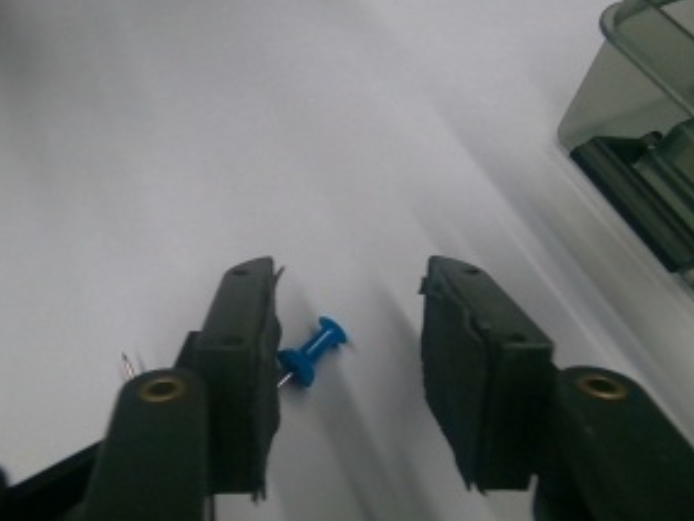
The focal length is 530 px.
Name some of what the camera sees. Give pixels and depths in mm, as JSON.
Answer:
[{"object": "blue pushpin", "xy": [315, 351], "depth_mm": 108}]

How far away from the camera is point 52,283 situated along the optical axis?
4.57 inches

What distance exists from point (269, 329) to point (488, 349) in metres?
0.032

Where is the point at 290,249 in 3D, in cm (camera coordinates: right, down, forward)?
(-1.3, -0.3, 12.3)

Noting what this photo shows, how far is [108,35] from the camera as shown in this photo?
159mm

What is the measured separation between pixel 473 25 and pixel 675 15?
6.1cm

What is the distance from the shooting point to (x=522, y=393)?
2.66 inches

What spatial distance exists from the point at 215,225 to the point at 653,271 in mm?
101

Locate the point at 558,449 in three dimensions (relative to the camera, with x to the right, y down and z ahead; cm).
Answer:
(2.4, 2.2, 6.2)

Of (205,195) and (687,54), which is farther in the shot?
(205,195)

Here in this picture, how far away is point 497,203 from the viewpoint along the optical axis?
13.2 centimetres

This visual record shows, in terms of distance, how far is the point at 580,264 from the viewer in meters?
0.125

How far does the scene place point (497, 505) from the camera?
3.88 inches

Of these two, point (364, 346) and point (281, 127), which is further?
point (281, 127)

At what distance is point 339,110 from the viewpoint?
146mm

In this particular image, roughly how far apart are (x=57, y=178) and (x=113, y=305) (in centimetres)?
4.2

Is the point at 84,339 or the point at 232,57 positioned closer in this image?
the point at 84,339

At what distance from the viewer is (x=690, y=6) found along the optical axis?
0.388ft
